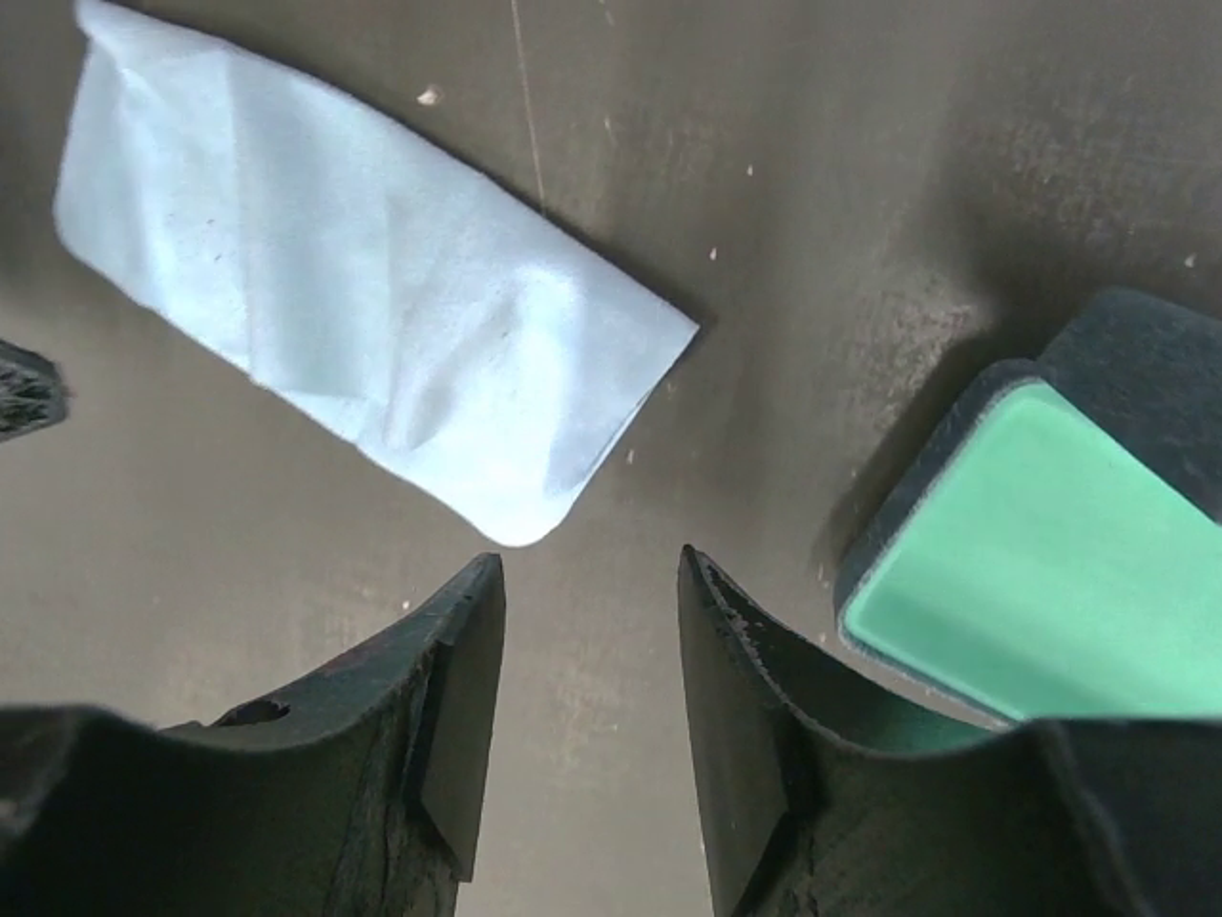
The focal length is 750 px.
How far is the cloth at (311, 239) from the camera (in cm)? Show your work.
Real size ≈ 13.9 cm
Endpoints: (81, 85), (615, 444)
Size in the image = √((615 - 81)² + (444 - 85)²) = 643 px
Distance from the camera = focal length × real size / size in the image = 750 × 13.9 / 643 = 16.2 cm
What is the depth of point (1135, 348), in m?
0.10
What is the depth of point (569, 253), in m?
0.15
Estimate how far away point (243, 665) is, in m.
0.23
